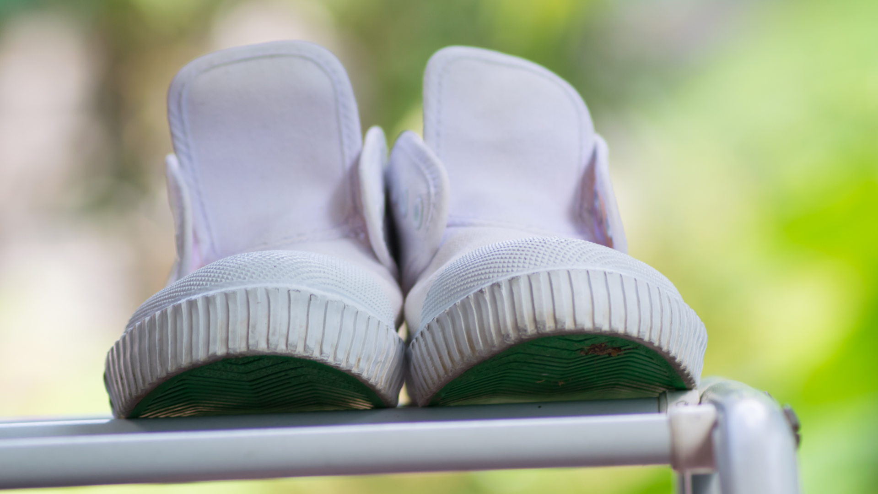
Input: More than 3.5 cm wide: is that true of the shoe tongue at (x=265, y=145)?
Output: yes
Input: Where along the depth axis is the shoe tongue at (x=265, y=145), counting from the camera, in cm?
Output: 33.0
